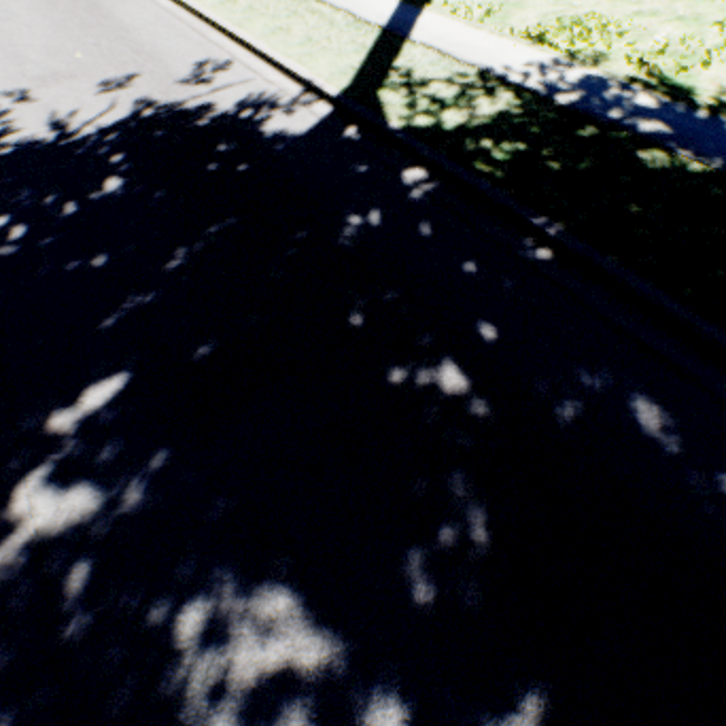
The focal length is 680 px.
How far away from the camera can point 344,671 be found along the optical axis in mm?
3389

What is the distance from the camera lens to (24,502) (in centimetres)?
435

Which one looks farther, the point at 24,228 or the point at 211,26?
the point at 211,26

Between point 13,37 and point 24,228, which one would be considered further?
point 13,37

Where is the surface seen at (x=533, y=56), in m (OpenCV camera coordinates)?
(2.50, -4.49, 9.34)

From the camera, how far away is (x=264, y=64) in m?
10.3

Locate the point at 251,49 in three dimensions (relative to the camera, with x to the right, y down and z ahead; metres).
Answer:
(-1.82, -5.18, 10.83)

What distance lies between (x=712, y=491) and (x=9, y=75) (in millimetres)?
11562

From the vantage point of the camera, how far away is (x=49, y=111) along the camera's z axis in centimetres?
939

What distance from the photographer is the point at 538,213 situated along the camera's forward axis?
6088 mm

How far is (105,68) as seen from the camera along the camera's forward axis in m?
10.7

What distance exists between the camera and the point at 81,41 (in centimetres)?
1199

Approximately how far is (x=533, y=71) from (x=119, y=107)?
5.76 meters

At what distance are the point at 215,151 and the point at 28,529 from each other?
5113 millimetres

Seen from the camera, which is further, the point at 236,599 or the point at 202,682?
the point at 236,599

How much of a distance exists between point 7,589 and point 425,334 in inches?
119

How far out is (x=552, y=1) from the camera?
1183cm

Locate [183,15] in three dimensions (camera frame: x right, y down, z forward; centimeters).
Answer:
(-350, -684, 1292)

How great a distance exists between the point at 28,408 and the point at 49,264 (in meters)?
1.94

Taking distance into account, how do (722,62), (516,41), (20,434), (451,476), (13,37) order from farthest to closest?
1. (13,37)
2. (516,41)
3. (722,62)
4. (20,434)
5. (451,476)

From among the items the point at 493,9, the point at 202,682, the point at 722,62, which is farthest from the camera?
the point at 493,9

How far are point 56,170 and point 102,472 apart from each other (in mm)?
4889

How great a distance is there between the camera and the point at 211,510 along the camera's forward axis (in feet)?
13.6
